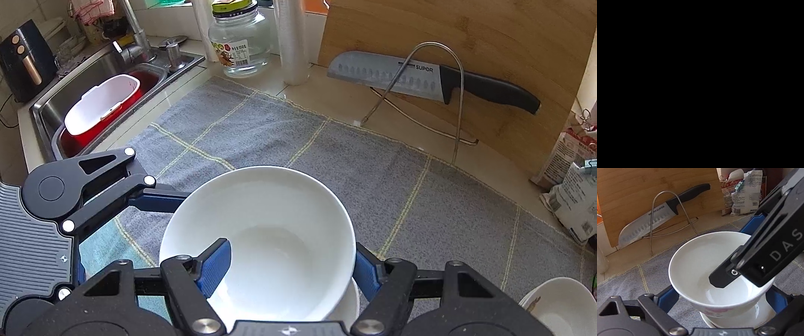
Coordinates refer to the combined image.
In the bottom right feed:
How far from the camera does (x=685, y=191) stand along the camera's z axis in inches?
15.85

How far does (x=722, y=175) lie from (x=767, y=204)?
1.435 feet

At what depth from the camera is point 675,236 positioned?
45.9 cm

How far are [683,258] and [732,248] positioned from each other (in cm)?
6.2

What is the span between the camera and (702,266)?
0.192 metres

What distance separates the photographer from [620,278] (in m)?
0.341

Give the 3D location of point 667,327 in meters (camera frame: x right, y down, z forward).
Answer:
(-0.016, 0.034, 0.065)

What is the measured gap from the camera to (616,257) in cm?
42.7

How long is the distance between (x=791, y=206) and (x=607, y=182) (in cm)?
42.7

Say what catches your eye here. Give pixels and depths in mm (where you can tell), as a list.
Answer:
- white bowl (703,267): 192 mm
- smaller bowl (736,319)

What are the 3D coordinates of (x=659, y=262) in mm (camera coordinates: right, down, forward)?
(-101, 26, 368)

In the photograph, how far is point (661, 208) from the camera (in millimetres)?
384

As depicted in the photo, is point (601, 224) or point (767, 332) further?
point (601, 224)

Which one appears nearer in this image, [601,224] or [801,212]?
[801,212]

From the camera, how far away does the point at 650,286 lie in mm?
316

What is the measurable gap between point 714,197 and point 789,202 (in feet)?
1.265

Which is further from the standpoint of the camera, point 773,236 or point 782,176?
point 782,176

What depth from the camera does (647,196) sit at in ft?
1.224
